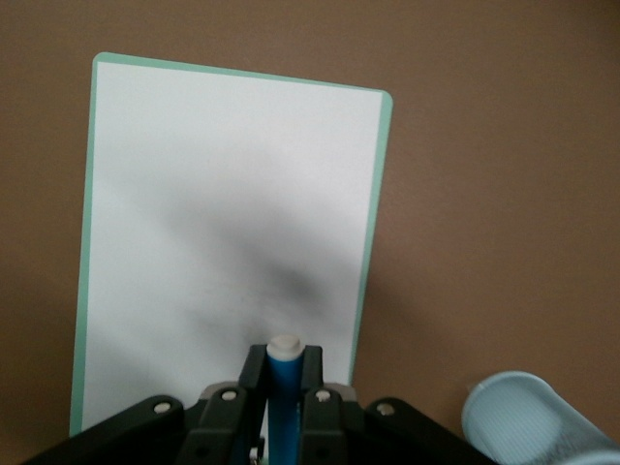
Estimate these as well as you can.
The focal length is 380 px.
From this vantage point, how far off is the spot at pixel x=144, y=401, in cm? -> 11.2
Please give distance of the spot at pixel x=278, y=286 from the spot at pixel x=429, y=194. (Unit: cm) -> 13.6
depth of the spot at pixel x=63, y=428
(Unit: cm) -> 30.4
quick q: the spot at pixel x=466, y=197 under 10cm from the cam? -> no
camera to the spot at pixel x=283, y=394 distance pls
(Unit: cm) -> 14.5
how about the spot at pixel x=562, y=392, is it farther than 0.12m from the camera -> yes
